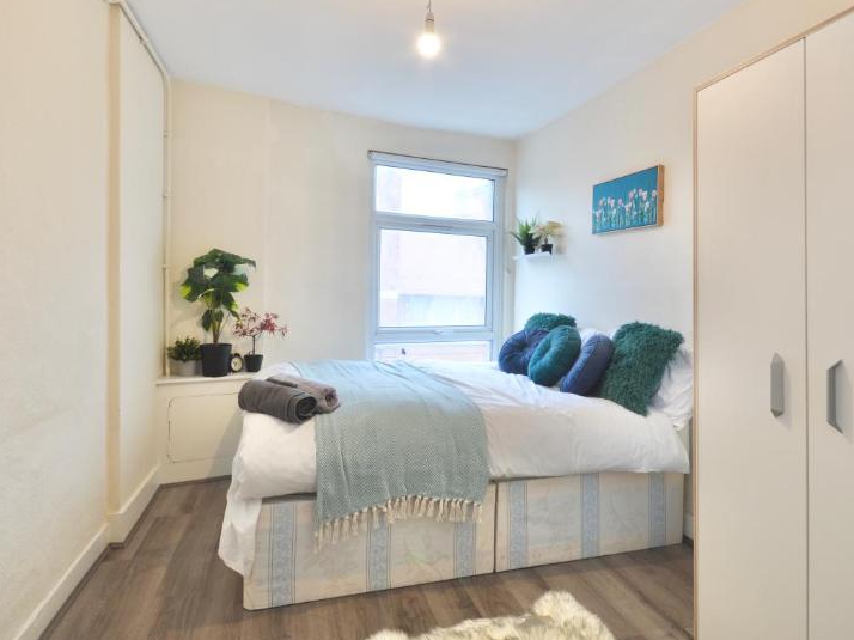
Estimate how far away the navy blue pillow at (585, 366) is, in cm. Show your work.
Edge pixels: (608, 336), (573, 394)
Actual size: about 35.4 cm
Apparent size = sqrt((608 - 573)^2 + (394 - 336)^2) = 68 px
Focal length: about 480 px
Distance from the camera = focal length * actual size / apparent size = 480 * 35.4 / 68 = 249.9 cm
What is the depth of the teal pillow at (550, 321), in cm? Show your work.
Edge pixels: (525, 323), (576, 323)
Actual size: about 36.0 cm
Apparent size = 576 - 525 = 51 px
Distance from the camera = focal length * actual size / apparent size = 480 * 36.0 / 51 = 338.8 cm
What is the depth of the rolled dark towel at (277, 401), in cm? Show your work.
Edge pixels: (238, 390), (317, 411)
Actual size: about 33.7 cm
Apparent size = sqrt((317 - 238)^2 + (411 - 390)^2) = 82 px
Distance from the camera = focal length * actual size / apparent size = 480 * 33.7 / 82 = 197.3 cm
